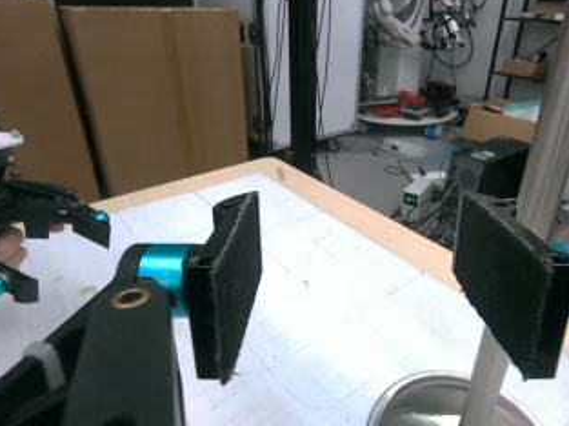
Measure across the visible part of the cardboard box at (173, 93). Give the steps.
Actual size ≈ 72.5 cm
Edge pixels: (86, 101), (241, 87)
Apparent size = √((241 − 86)² + (101 − 87)²) = 156 px
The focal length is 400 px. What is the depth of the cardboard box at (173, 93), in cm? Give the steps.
Depth = focal length × actual size / apparent size = 400 × 72.5 / 156 = 185.9 cm
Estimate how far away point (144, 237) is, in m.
0.562
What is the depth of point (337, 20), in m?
2.329
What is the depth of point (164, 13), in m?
1.715
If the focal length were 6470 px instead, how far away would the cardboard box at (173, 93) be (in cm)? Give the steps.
Depth = focal length × actual size / apparent size = 6470 × 72.5 / 156 = 3006.9 cm
